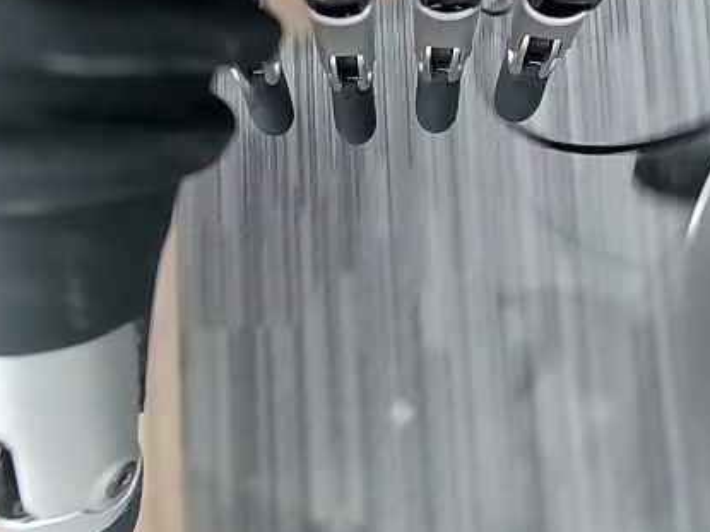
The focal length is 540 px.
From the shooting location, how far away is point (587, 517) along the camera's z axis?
584mm

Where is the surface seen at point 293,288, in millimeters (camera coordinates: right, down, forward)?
(-84, 31, 738)

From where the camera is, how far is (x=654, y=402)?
1.864ft

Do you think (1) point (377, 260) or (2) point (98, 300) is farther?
(1) point (377, 260)

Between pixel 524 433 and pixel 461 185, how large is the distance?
293 millimetres

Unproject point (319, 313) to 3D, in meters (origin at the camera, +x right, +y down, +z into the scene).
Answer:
(-0.048, 0.065, 0.721)

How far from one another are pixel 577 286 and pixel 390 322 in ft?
0.718

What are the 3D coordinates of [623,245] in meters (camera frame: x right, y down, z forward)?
(0.286, -0.022, 0.588)

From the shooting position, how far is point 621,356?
582 millimetres

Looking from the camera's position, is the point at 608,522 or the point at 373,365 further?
the point at 373,365

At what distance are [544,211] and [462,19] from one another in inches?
20.38

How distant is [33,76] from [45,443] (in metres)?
0.032

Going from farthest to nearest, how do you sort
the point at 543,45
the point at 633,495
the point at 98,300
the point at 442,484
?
the point at 442,484 → the point at 633,495 → the point at 543,45 → the point at 98,300

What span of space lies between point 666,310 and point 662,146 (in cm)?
17.3

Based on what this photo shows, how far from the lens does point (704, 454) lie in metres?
0.549

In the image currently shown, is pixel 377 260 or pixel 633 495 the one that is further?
pixel 377 260

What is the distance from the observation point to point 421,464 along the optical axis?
0.654 meters

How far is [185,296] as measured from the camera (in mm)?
808

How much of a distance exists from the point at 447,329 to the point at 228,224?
35.4cm

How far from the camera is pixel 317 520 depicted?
70.0 centimetres

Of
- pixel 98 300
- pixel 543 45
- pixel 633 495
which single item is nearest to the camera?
pixel 98 300

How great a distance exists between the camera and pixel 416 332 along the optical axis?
2.187 feet

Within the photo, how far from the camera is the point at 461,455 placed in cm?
63.7
